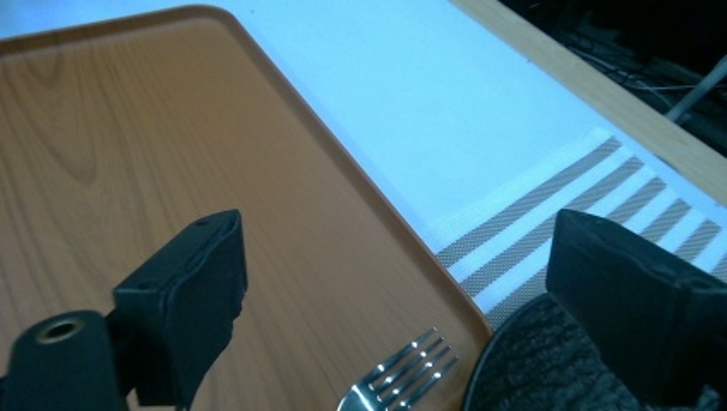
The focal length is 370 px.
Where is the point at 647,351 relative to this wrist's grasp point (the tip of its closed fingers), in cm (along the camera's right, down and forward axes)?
(4.1, 1.9, -4.7)

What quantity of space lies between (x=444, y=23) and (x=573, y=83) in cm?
14.6

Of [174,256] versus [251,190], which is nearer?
[174,256]

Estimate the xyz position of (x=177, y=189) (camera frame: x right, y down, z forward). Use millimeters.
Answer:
(-117, -10, 235)

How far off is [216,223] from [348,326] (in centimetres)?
13.3

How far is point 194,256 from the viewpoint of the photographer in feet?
0.23

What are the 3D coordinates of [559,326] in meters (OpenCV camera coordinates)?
(0.105, 0.064, 0.197)

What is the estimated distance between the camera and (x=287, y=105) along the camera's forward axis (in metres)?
0.29

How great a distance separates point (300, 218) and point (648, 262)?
7.55 inches

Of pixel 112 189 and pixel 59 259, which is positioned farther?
pixel 112 189

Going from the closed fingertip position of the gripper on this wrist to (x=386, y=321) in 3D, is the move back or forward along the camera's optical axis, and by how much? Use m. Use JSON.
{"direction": "forward", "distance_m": 0.093}

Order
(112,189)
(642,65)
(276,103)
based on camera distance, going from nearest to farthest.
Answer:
(112,189) → (276,103) → (642,65)

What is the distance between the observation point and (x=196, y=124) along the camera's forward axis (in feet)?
0.88

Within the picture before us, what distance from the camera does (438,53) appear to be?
36.2cm

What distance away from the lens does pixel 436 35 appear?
1.250ft

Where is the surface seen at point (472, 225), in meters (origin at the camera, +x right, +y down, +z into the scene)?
(0.074, 0.014, 0.252)

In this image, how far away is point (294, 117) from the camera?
0.28 meters

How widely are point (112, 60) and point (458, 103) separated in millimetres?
285

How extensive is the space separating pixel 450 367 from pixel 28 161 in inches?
11.07

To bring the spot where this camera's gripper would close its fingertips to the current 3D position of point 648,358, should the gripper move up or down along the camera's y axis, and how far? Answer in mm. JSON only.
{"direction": "down", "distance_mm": 20}

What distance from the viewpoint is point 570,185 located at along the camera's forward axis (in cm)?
28.4

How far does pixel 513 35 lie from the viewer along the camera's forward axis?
414 millimetres

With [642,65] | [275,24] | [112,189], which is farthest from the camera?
[642,65]

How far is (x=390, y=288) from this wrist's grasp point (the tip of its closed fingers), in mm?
112

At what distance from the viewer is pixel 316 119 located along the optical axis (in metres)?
0.27

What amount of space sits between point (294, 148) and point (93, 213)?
0.13 metres

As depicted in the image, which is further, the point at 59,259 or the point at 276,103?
the point at 276,103
